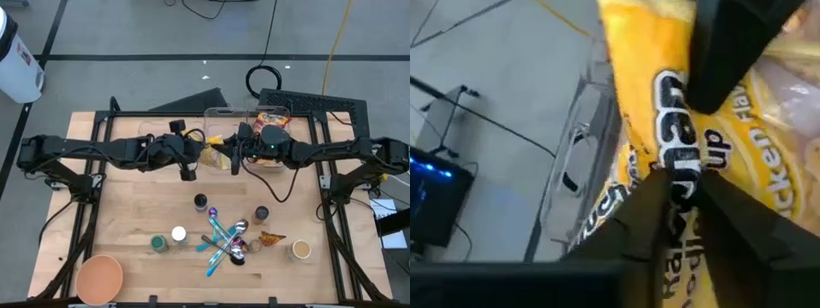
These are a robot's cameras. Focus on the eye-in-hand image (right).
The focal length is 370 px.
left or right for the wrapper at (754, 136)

The wrapper at (754, 136)? right.

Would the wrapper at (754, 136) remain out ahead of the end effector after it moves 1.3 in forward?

no

